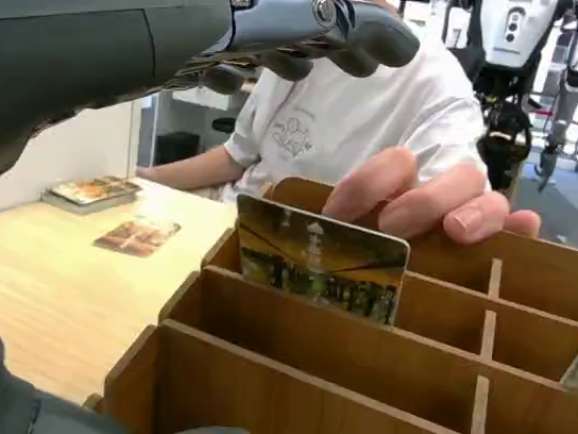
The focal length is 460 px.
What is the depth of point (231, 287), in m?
0.152
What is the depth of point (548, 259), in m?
0.166
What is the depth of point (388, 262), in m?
0.124
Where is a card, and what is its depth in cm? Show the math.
Pixel: (324, 259)
Opposite edges: (239, 236), (399, 283)
Size in pixels = sqrt((399 - 239)**2 + (283 - 236)**2) = 167 px
Actual size ~ 5.0 cm
Depth = focal length * actual size / size in pixels = 460 * 5.0 / 167 = 13.8 cm
